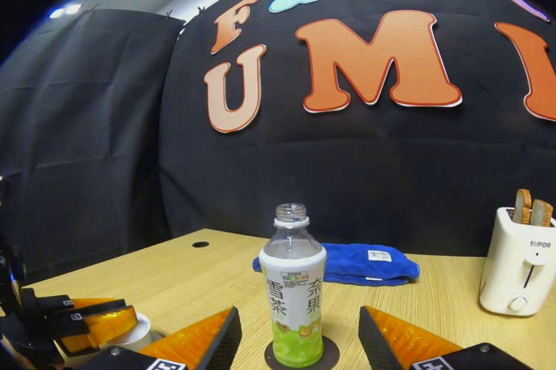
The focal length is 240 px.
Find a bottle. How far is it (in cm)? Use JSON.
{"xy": [293, 254], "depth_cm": 17.1}
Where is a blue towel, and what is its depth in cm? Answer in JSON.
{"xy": [371, 265], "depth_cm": 41.0}
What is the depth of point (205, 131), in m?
0.696
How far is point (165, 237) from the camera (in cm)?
95.4
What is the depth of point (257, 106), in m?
0.561
